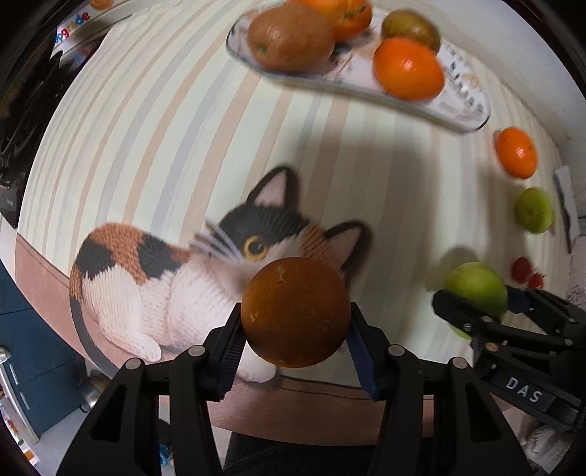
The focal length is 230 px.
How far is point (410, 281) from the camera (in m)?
0.154
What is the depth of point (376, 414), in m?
0.149
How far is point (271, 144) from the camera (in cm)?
15.3
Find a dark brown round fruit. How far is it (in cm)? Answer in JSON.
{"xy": [296, 311], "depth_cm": 8.4}
